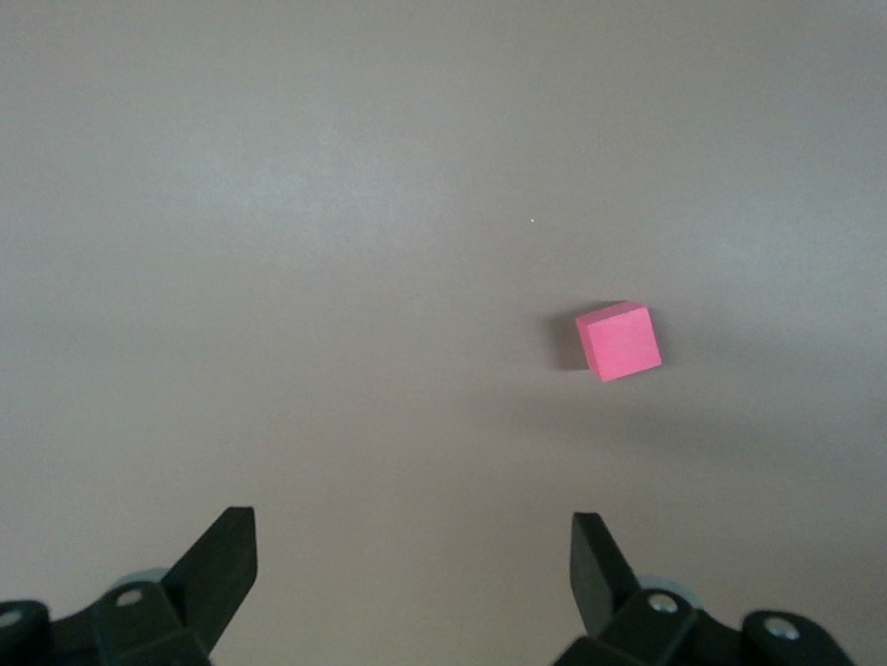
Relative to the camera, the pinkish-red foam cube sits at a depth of 51 cm.
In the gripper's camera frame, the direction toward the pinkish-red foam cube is up.
